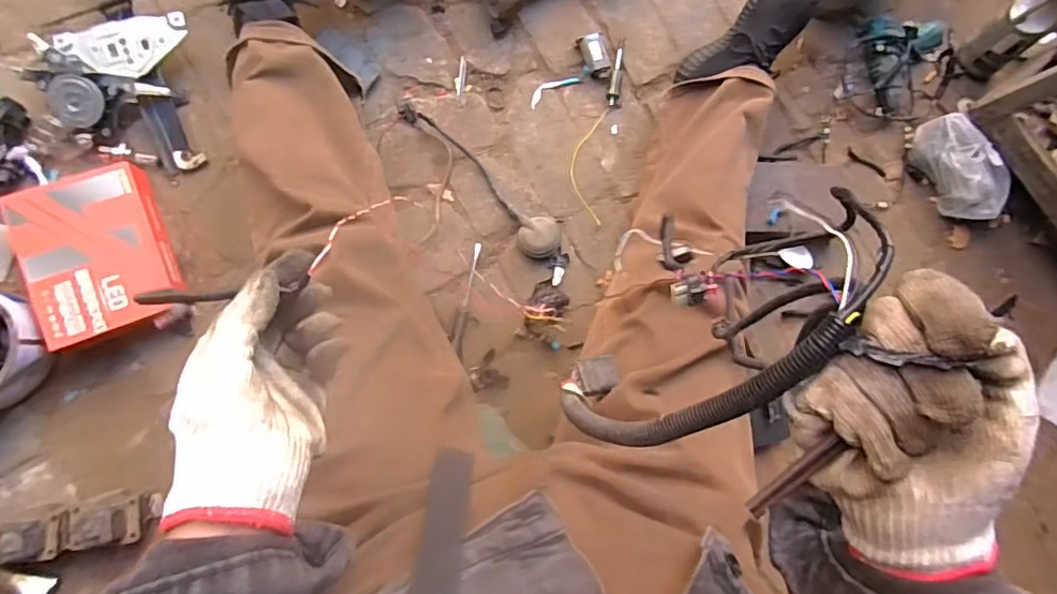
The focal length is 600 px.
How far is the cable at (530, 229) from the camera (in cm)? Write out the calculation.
Endpoints: (399, 115), (563, 251)
Actual size: about 32.6 cm
Apparent size = sqrt((563 - 399)^2 + (251 - 115)^2) = 213 px
Depth = focal length * actual size / apparent size = 600 * 32.6 / 213 = 91.8 cm
